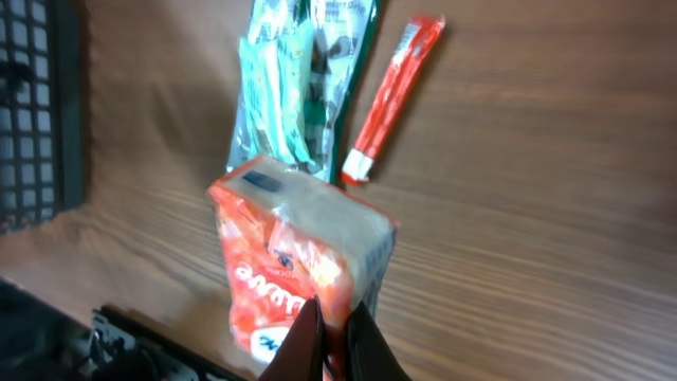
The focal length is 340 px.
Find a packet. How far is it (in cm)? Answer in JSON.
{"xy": [424, 30], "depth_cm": 27.6}
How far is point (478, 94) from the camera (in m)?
0.273
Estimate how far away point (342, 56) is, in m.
0.304
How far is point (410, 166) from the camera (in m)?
0.304
